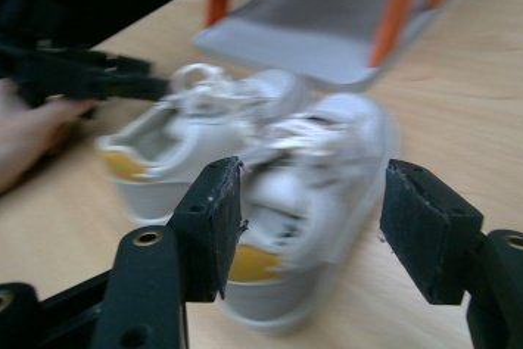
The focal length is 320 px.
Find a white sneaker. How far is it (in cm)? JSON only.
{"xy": [205, 120], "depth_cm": 19.1}
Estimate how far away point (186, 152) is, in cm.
18.5
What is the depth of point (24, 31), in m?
0.246
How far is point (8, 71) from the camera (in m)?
0.238
